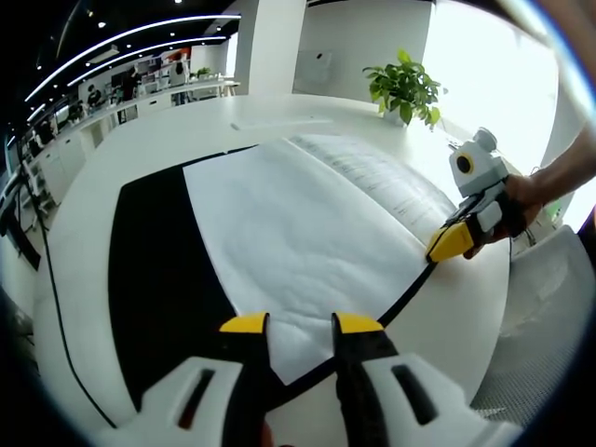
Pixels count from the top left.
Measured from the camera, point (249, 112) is 517 millimeters away.
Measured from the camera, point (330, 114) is 611 millimeters away.
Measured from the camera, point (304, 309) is 128 millimeters away.
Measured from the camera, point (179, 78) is 2632 millimeters away.
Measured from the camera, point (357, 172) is 265 millimeters away.
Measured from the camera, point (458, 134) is 1494 millimeters away.
